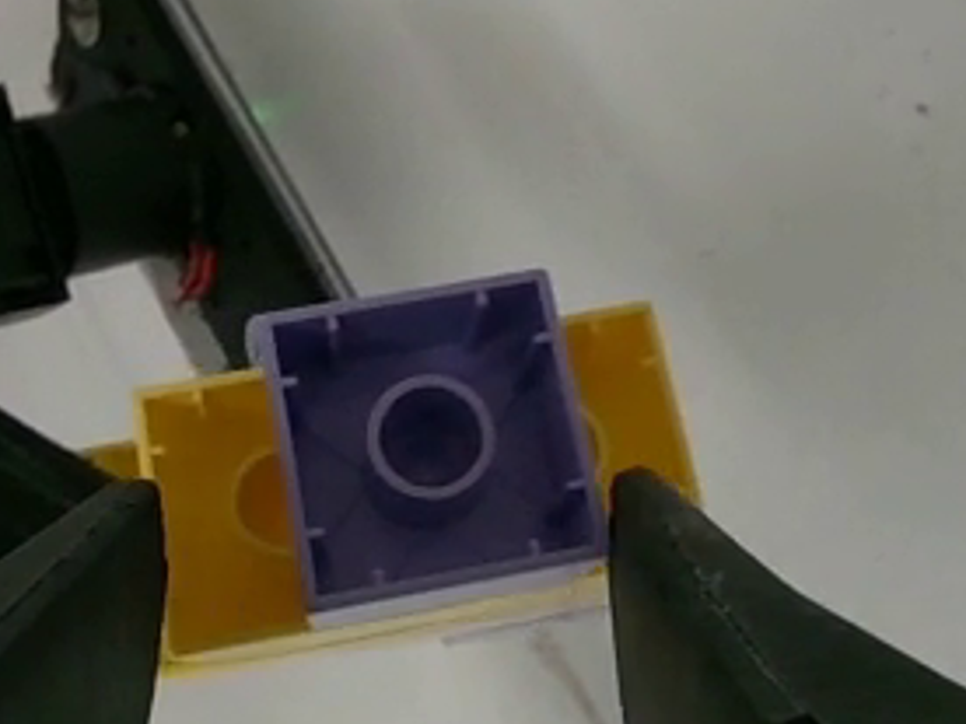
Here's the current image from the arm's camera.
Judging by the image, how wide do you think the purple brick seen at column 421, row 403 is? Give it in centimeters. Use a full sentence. The true width of the purple brick seen at column 421, row 403 is 3.2 cm.
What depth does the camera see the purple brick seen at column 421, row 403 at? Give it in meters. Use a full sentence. Seen from the camera, the purple brick seen at column 421, row 403 lies at a depth of 0.150 m.
